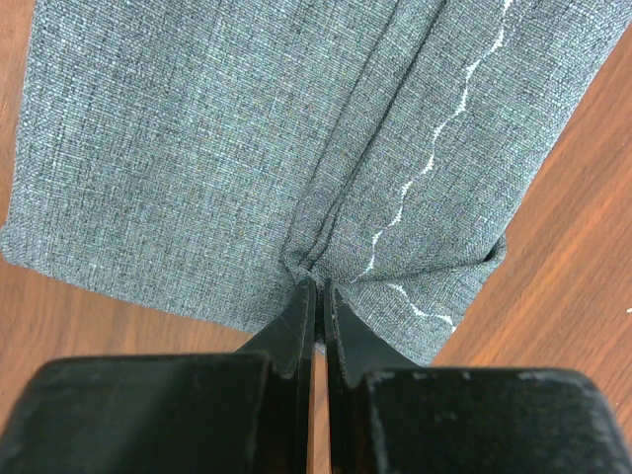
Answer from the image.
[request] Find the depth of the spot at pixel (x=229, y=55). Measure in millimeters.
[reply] approximately 132 millimetres
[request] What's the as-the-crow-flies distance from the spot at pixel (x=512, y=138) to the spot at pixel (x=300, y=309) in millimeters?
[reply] approximately 101 millimetres
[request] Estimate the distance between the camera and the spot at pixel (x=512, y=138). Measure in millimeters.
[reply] approximately 143 millimetres
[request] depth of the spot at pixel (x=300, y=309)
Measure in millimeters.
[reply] approximately 112 millimetres
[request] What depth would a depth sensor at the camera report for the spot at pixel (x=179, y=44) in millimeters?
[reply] approximately 128 millimetres
